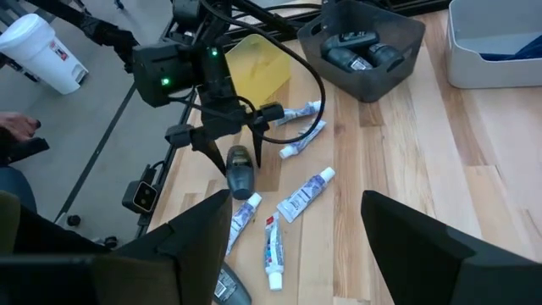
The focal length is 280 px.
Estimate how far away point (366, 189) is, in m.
0.403
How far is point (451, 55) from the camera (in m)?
0.420
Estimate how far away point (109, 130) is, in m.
2.250
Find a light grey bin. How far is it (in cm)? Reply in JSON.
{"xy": [494, 25], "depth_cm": 46.9}
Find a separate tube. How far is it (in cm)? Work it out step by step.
Location: (292, 206)
Edge pixels: (283, 215), (330, 167)
Size in the image = √((330 − 283)² + (215 − 167)²) = 67 px
True size ≈ 10.1 cm
Depth = focal length × true size / size in the image = 280 × 10.1 / 67 = 42.2 cm
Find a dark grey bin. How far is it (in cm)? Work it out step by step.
Location: (352, 16)
Edge pixels: (299, 30), (412, 69)
Size in the image = √((412 − 299)² + (69 − 30)²) = 120 px
True size ≈ 22.1 cm
Depth = focal length × true size / size in the image = 280 × 22.1 / 120 = 51.6 cm
